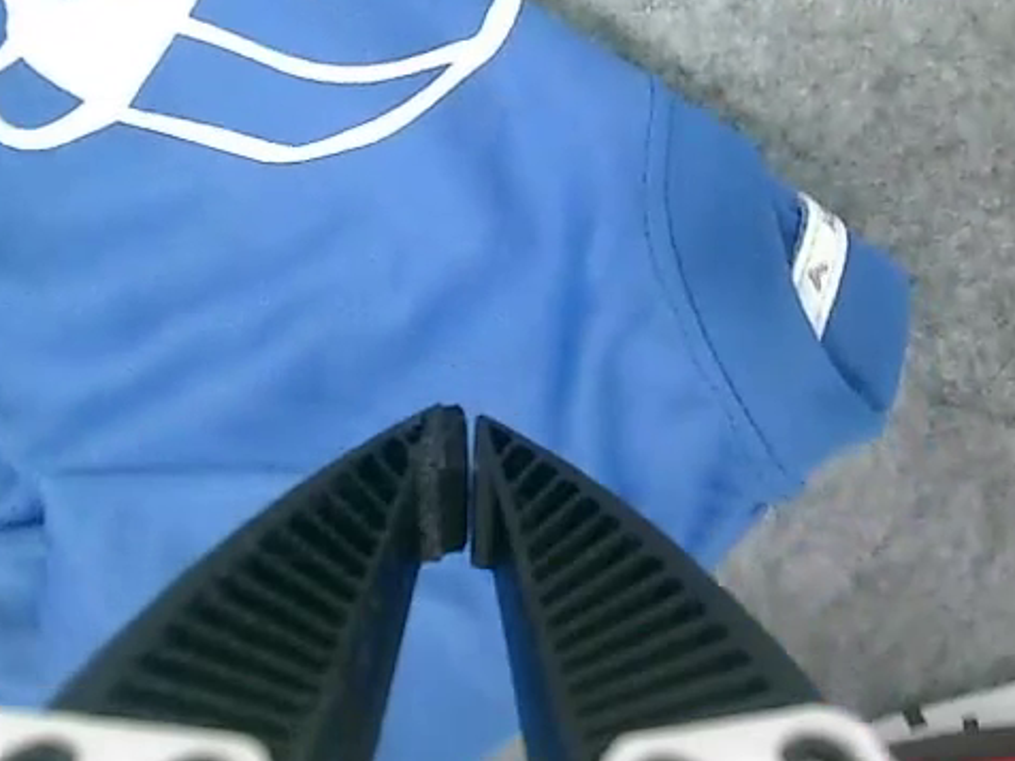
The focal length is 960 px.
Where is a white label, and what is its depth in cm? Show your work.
Pixel: (817, 261)
Edges: (813, 330), (824, 209)
Apparent size = √((824 - 813)² + (330 - 209)²) = 121 px
Physical size ≈ 2.6 cm
Distance = focal length · physical size / apparent size = 960 · 2.6 / 121 = 20.6 cm
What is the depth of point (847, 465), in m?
0.234
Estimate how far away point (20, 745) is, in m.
0.071
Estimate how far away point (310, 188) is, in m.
0.204
